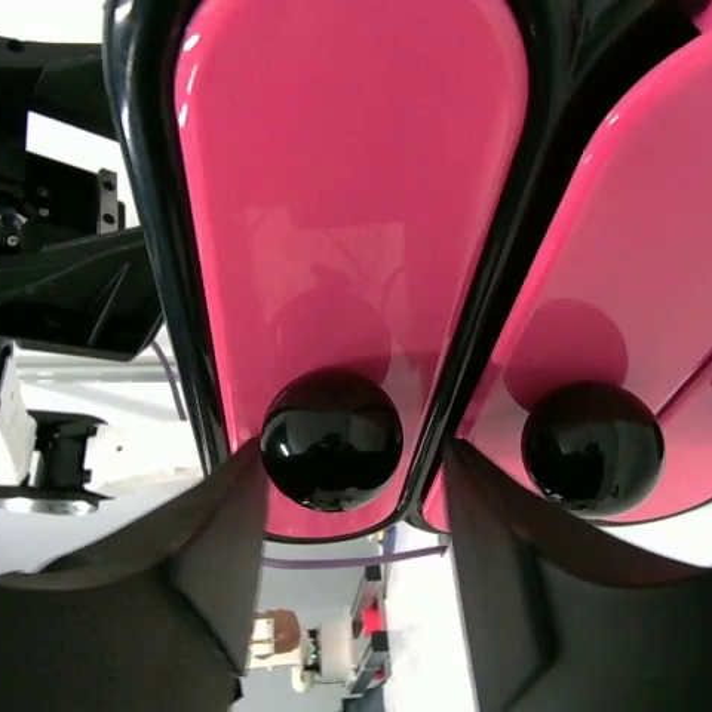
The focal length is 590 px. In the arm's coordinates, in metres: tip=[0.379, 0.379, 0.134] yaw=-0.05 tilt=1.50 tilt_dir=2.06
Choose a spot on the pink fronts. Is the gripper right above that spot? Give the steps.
Pink fronts: at (343, 193)
Going straight down, the gripper lands at: (679, 445)
Offset right in the image ≈ 0.062 m, ignoring height (the point only appears left of the landing spot because of the viewpoint)
Offset up in the image ≈ 0.038 m
Image right, in the arm's axes = (cos(yaw), sin(yaw)) = (cos(-0.05), sin(-0.05)) = (0.999, -0.050)
Image up, in the arm's axes = (-sin(yaw), cos(yaw)) = (0.050, 0.999)
Move = offset right × image right + offset up × image up = 0.062 × (0.999, -0.050) + 0.038 × (0.050, 0.999) = (0.064, 0.035) m
Target = tip + move = (0.379, 0.379) + (0.064, 0.035) = (0.443, 0.414) m
Distance to move = √(0.064² + 0.035²) = 0.073 m
Lined up (within 0.02 m)? 0.073 ≥ 0.02, so no
